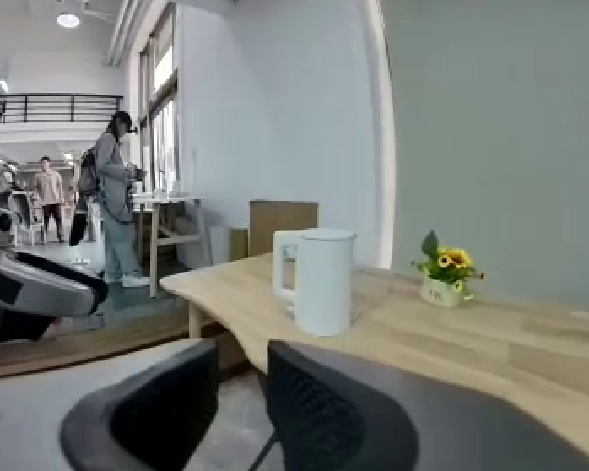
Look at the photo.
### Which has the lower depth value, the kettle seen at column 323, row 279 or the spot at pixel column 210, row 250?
That's the kettle seen at column 323, row 279.

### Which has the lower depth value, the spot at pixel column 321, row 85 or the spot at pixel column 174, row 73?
That's the spot at pixel column 321, row 85.

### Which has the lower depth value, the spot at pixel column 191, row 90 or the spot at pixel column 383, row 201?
That's the spot at pixel column 383, row 201.

